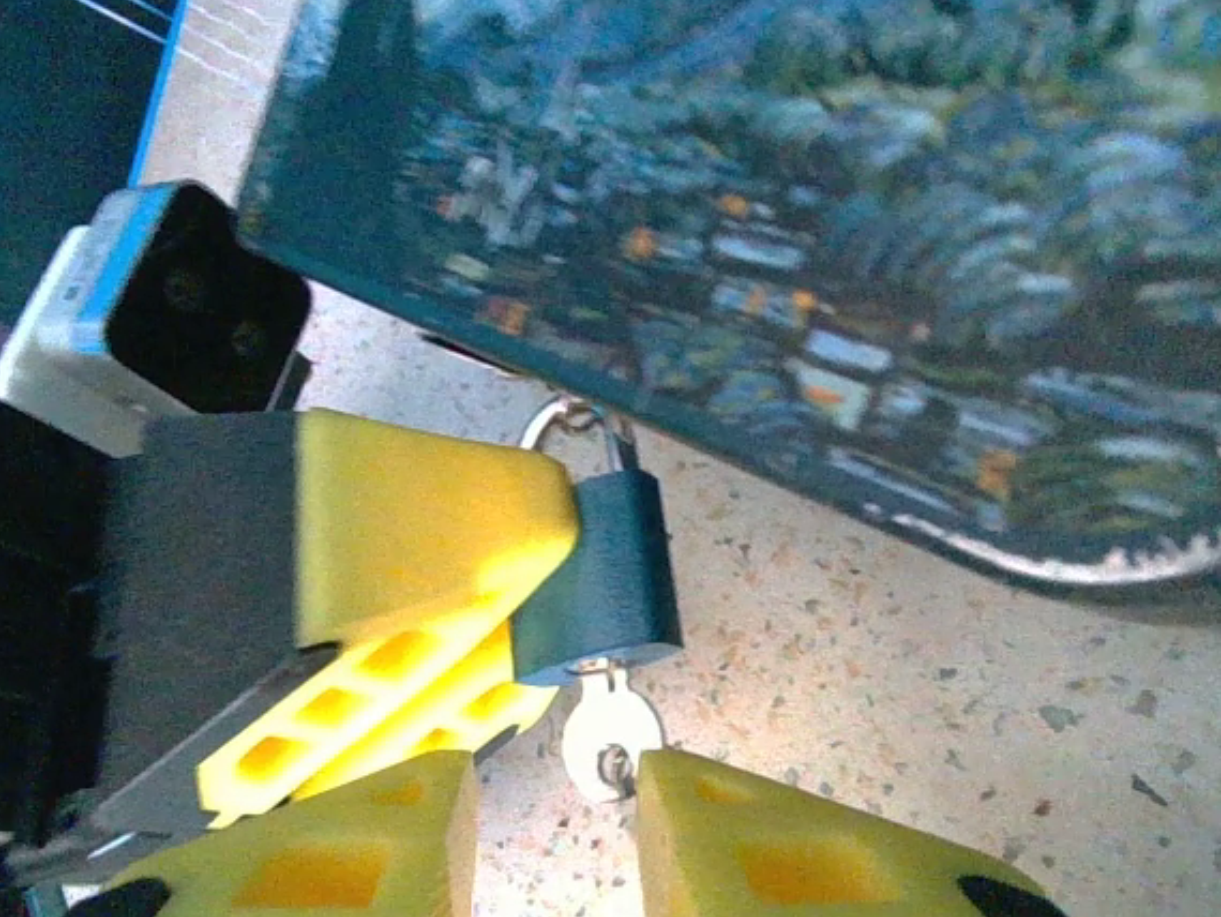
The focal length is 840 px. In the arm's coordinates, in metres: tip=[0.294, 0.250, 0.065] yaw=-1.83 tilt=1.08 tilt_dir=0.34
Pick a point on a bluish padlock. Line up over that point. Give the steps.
Bluish padlock: pixel (609, 605)
Where the gripper would land: (821, 789)
Gap right in the picture ≈ -0.001 m
Gap up in the picture ≈ 0.023 m
Picture right, in the arm's axes = (cos(yaw), sin(yaw)) = (cos(-1.83), sin(-1.83)) = (-0.256, -0.967)
Picture up, in the arm's axes = (-sin(yaw), cos(yaw)) = (0.967, -0.256)
Move = gap right × picture right + gap up × picture up = -0.001 × (-0.256, -0.967) + 0.023 × (0.967, -0.256) = (0.022, -0.005) m
Goal = tip + move = (0.294, 0.250) + (0.022, -0.005) = (0.316, 0.245) m
Length of the move = √(0.022² + (-0.005)²) = 0.023 m
Already lined up (within 0.02 m)? 0.023 ≥ 0.02, so no
